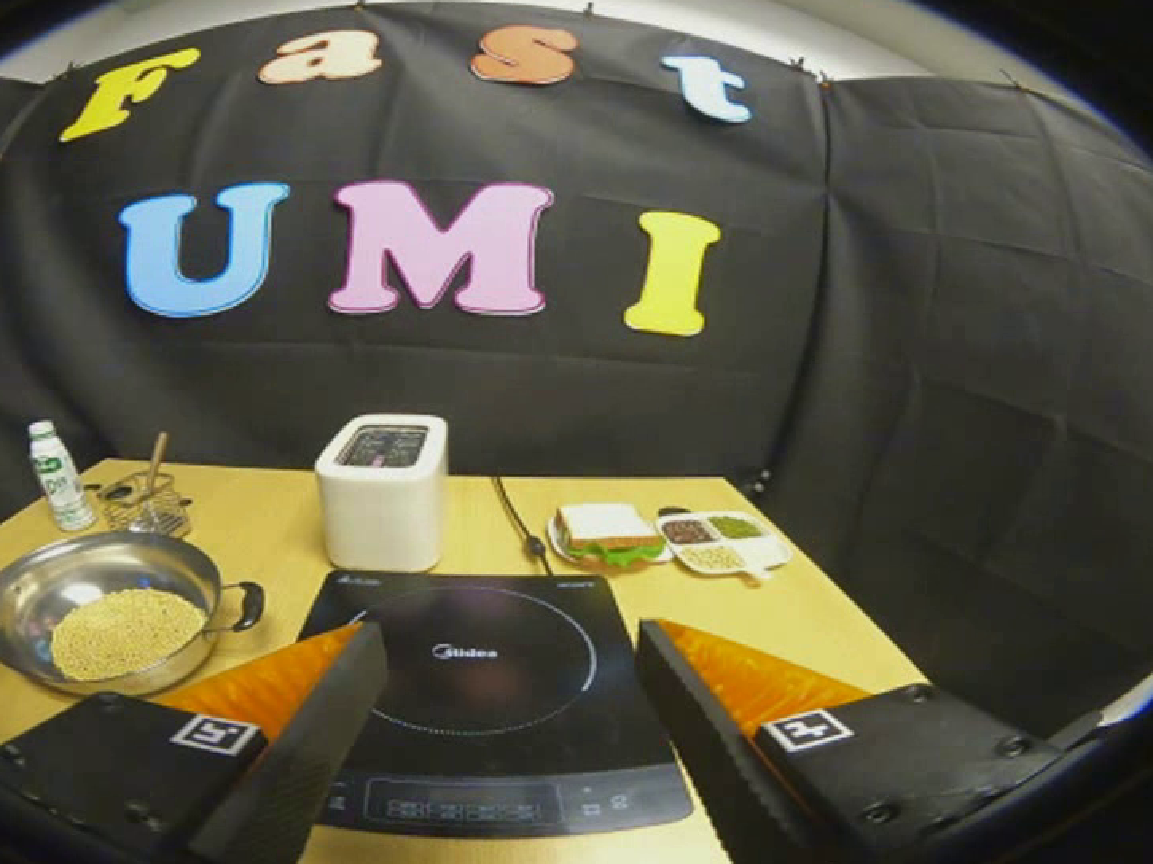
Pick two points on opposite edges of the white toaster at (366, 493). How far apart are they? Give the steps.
Physical span ≈ 12.6 cm
Edges: (319, 493), (445, 493)
Apparent span = 445 - 319 = 126 px
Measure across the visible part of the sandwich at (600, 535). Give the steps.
Physical span ≈ 11.5 cm
Edges: (556, 535), (660, 535)
Apparent span = 660 - 556 = 104 px
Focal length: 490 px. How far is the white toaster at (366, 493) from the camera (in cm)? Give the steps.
Distance = focal length × physical span / apparent span = 490 × 12.6 / 126 = 49.0 cm
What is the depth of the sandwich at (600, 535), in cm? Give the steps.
Distance = focal length × physical span / apparent span = 490 × 11.5 / 104 = 54.2 cm
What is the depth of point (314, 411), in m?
0.825
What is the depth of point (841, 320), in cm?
74.0
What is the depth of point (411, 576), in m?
0.437
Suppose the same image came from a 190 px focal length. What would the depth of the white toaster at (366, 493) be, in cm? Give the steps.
Distance = focal length × physical span / apparent span = 190 × 12.6 / 126 = 19.0 cm
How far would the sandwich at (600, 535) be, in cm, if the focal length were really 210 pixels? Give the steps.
Distance = focal length × physical span / apparent span = 210 × 11.5 / 104 = 23.2 cm
